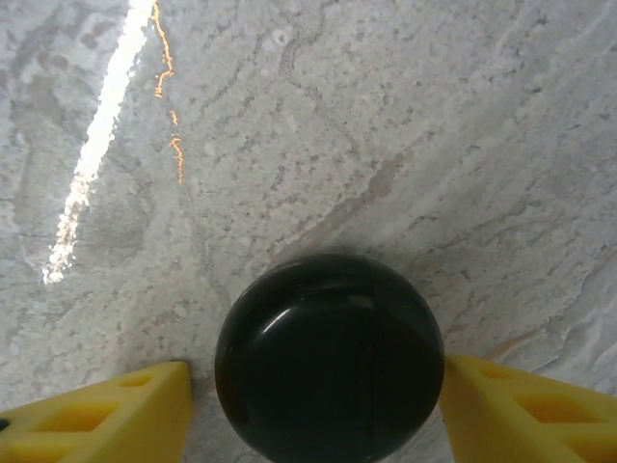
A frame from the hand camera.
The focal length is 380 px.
> How far back from the lens is the point at (25, 397)? Measure in centimetres. Tell me briefly.
I'd estimate 9.2 centimetres.
> What's the distance between the point at (201, 292) and the round black charging case at pixel (328, 358)? Measure in centimetres. Tell me briefly.
Estimated: 3.5 centimetres.
> What is the distance between the camera and the round black charging case at pixel (328, 358)? Measure in centimetres. Tell me briefly.
I'd estimate 7.3 centimetres.
> At what distance from the camera does the point at (119, 167) appear? Measure in centimetres. Tell me briefly.
Roughly 8.1 centimetres.
> Checking: how far is the marble-patterned table at pixel (386, 116) from my camera right now? Measure in centimetres. Tell me briefly.
Depth: 8.3 centimetres.
> please estimate depth for the point at (392, 197)
Measure in centimetres. Tell me briefly.
Maybe 8.7 centimetres.
> Between the marble-patterned table at pixel (386, 116) and the point at (44, 335), what's the distance? Measure in centimetres. Tell me briefly.
9.4 centimetres or so.
